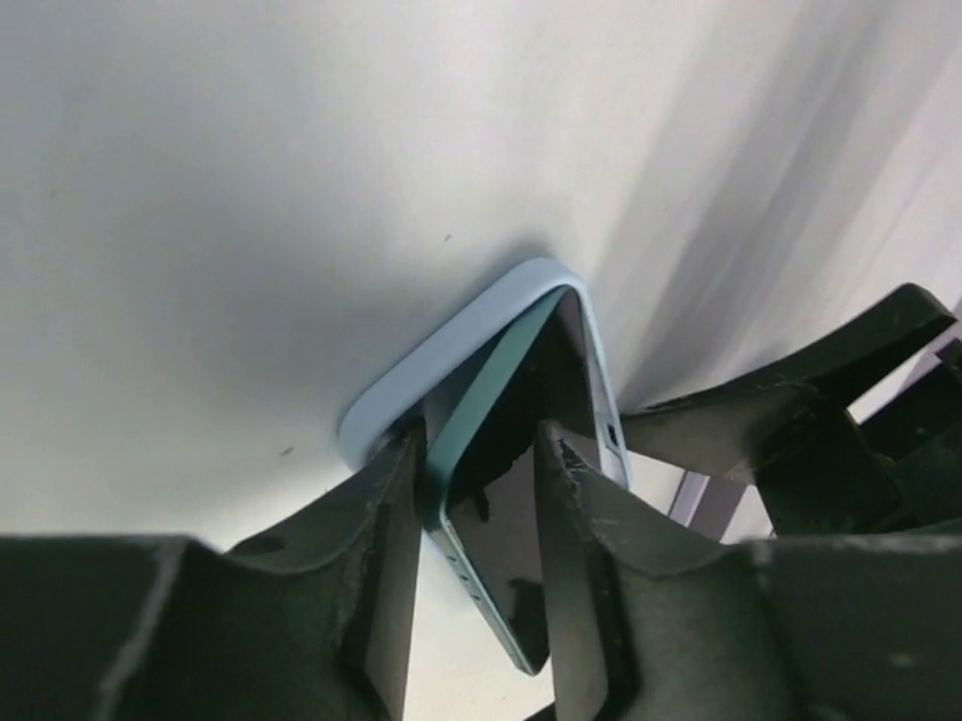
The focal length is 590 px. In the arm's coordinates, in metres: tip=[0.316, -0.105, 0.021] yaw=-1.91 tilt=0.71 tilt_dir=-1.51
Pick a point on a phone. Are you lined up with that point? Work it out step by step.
Phone: pixel (538, 371)
Spot straight below the gripper: (478, 434)
Gap right in the picture: about 0.017 m
Gap up in the picture: about 0.014 m
Picture right, in the arm's axes = (cos(yaw), sin(yaw)) = (cos(-1.91), sin(-1.91)) = (-0.333, -0.943)
Picture up, in the arm's axes = (-sin(yaw), cos(yaw)) = (0.943, -0.333)
Move = gap right * picture right + gap up * picture up = 0.017 * (-0.333, -0.943) + 0.014 * (0.943, -0.333) = (0.008, -0.021) m
Goal = tip + move = (0.316, -0.105) + (0.008, -0.021) = (0.324, -0.126) m
Length of the move = sqrt(0.008^2 + (-0.021)^2) = 0.022 m
Lined up (within 0.02 m)? 0.022 >= 0.02, so no
